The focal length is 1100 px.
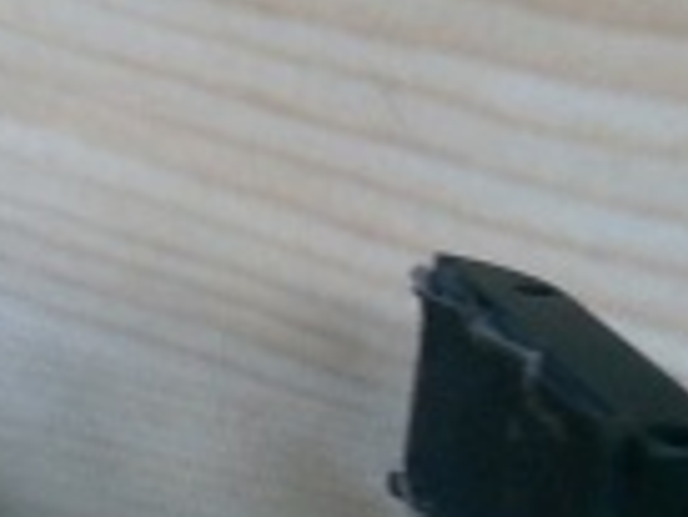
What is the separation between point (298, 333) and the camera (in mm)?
129

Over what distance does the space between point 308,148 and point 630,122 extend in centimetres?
4.3

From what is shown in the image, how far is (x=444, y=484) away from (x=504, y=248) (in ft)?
0.148

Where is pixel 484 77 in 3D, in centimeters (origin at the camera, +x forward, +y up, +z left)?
(15.7, 2.4, -1.8)

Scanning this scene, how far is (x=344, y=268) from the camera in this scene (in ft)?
0.444

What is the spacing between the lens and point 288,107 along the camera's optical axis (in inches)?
5.79

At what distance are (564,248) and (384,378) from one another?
0.101 feet

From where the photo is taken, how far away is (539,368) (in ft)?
0.279

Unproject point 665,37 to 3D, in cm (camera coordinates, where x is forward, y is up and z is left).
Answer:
(16.8, 3.1, -4.3)

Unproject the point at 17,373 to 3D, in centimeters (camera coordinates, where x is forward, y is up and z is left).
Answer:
(11.8, -1.3, 3.6)

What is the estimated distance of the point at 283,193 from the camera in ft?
0.458

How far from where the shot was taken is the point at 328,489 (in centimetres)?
11.9

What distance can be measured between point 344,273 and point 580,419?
5.9cm

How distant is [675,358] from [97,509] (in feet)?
0.228

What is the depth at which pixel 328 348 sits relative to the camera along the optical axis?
0.423 feet

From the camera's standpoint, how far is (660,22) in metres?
0.170

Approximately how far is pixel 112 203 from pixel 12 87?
0.023 metres

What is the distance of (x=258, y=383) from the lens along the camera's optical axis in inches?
4.89
